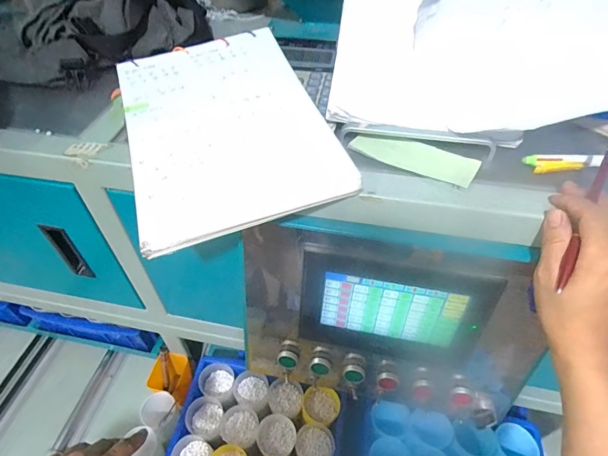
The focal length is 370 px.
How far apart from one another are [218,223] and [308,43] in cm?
34.5

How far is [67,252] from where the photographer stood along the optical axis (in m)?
0.550

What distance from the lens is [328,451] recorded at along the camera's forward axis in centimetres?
60.1

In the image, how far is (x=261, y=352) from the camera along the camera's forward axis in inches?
31.70

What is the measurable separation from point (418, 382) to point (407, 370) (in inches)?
0.85

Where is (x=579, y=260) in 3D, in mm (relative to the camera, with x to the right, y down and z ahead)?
(226, 27, 320)

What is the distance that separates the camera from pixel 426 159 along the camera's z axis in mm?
400

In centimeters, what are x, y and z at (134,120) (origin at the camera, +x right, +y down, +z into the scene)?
(-19.5, -12.3, 41.6)

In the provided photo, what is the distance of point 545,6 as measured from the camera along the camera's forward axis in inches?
16.00

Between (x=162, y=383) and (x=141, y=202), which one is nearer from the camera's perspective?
(x=141, y=202)

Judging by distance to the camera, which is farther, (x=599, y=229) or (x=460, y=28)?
(x=460, y=28)

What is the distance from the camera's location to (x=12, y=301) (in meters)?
0.728

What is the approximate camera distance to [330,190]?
0.357 metres

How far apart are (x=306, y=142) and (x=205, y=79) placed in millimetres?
181

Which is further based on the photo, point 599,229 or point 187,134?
point 187,134

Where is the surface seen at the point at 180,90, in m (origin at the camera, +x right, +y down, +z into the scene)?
(-0.155, -0.171, 0.456)

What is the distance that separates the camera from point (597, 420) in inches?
11.56

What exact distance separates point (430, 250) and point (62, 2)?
722 mm

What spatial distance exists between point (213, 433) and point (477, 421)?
41.0cm

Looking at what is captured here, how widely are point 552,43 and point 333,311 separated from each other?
0.368 meters

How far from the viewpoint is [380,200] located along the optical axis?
1.194ft

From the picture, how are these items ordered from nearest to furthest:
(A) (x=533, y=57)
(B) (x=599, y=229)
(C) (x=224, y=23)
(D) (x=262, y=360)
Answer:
(B) (x=599, y=229), (A) (x=533, y=57), (C) (x=224, y=23), (D) (x=262, y=360)

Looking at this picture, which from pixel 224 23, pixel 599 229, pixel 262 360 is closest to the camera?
pixel 599 229
